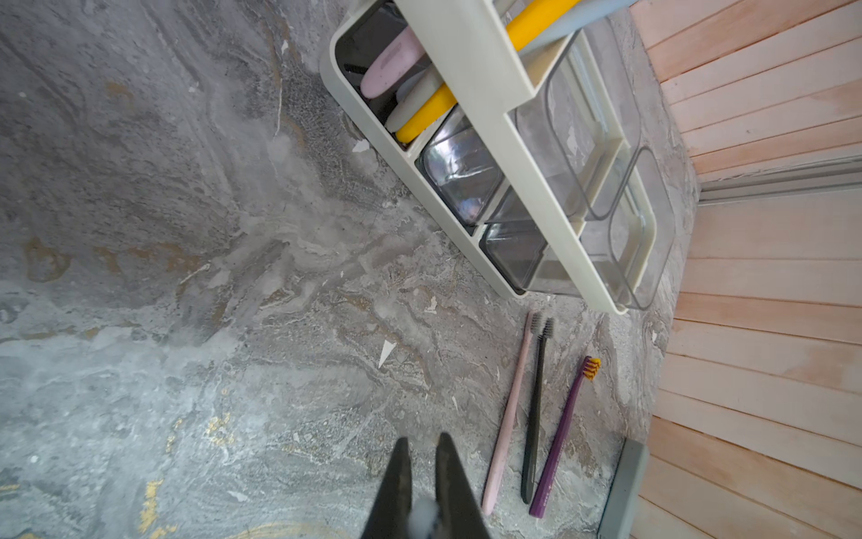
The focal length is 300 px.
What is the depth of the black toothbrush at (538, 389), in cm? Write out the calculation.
Physical size ~ 17.6 cm
Edges: (525, 502), (547, 321)
Size in the image = sqrt((547 - 525)**2 + (502 - 321)**2) = 182 px
Depth = focal length * physical size / size in the image = 300 * 17.6 / 182 = 29.0 cm
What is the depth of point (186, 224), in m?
0.148
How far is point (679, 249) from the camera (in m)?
0.534
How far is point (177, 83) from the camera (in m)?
0.143
